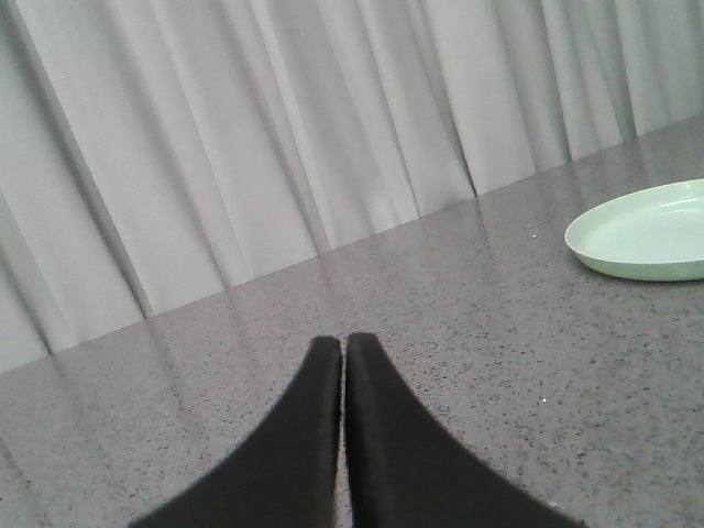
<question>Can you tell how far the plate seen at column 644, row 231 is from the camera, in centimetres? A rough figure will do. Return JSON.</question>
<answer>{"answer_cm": 52}</answer>
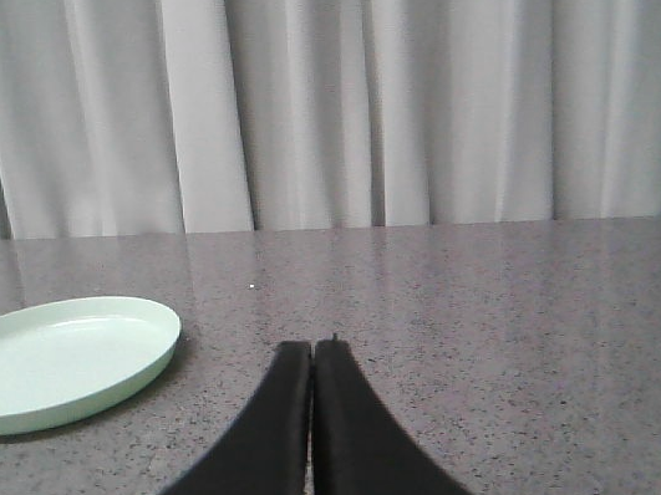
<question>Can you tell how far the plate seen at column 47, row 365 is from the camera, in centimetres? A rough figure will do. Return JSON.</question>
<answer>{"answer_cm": 46}</answer>
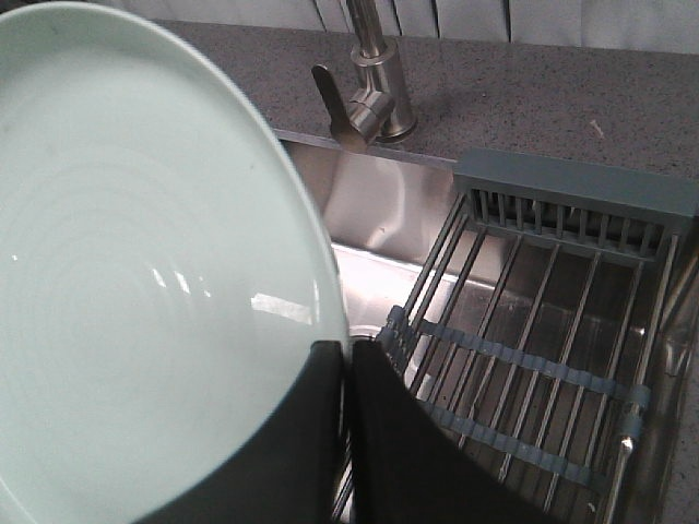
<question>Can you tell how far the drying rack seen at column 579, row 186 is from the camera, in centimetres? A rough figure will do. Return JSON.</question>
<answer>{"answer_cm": 43}</answer>
